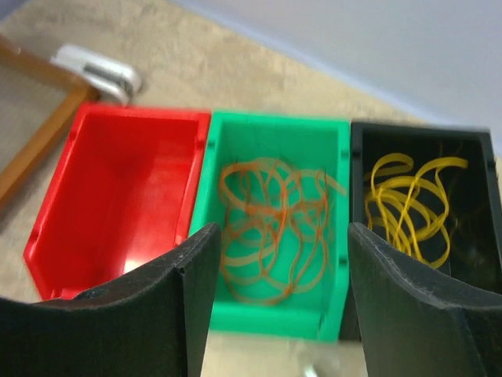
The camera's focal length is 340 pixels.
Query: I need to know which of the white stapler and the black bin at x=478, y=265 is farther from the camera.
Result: white stapler
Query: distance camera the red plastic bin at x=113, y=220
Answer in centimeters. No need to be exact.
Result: 34
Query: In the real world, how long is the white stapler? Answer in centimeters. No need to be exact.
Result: 10
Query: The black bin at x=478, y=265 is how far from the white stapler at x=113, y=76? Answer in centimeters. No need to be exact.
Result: 41
